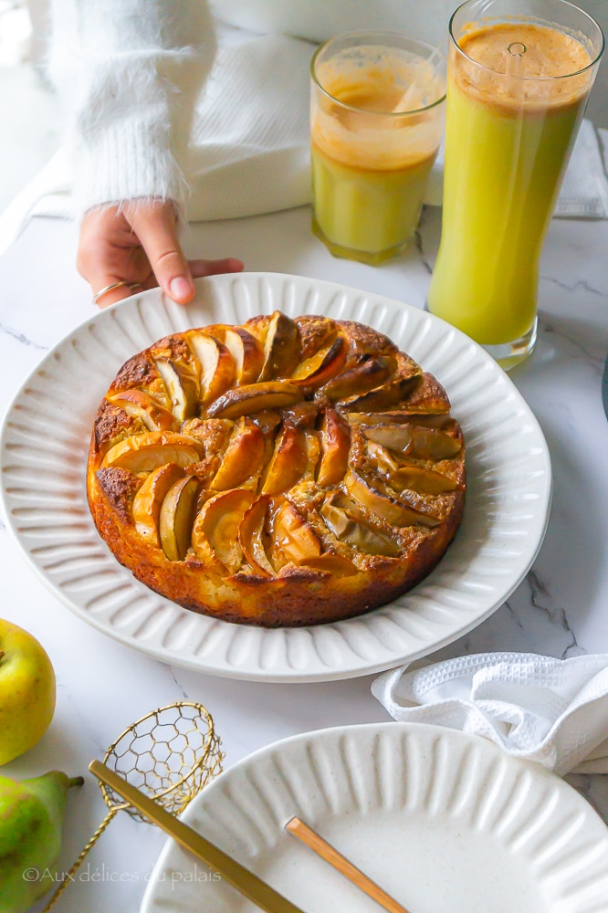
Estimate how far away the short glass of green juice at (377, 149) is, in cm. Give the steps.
Edge pixels: (377, 33), (377, 265)
Actual size ~ 14.9 cm
Size in pixels = 265 - 33 = 232 px
Focal length ~ 1920 px
Depth = focal length * actual size / size in pixels = 1920 * 14.9 / 232 = 123.3 cm
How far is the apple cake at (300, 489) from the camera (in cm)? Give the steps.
Edge pixels: (86, 468), (466, 470)
Actual size ~ 21.1 cm
Size in pixels = sqrt((466 - 86)**2 + (470 - 468)**2) = 380 px
Depth = focal length * actual size / size in pixels = 1920 * 21.1 / 380 = 106.6 cm
